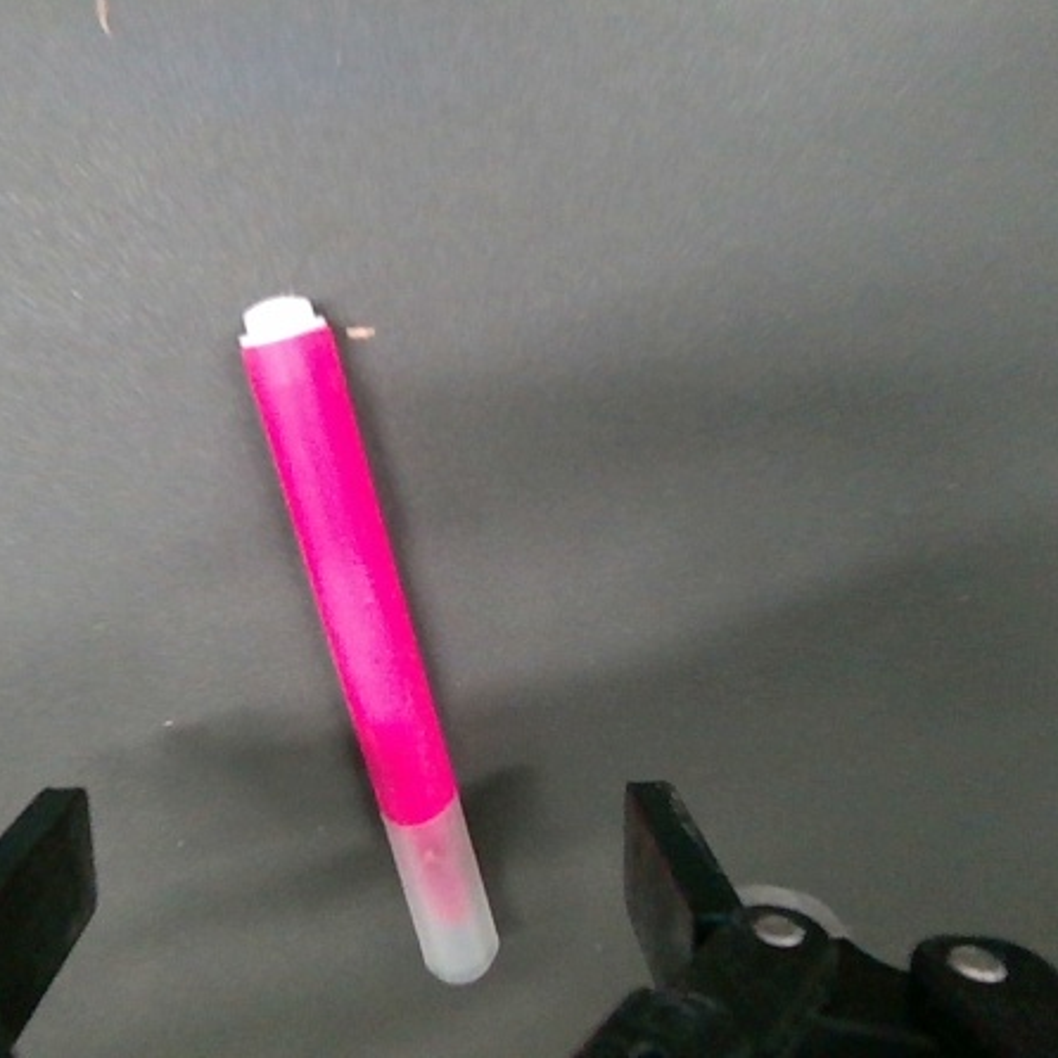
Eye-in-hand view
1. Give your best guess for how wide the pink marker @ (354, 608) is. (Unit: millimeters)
Approx. 16 mm.
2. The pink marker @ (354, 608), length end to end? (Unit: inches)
Approx. 5.5 in.
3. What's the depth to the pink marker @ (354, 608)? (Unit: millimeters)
Approx. 169 mm.
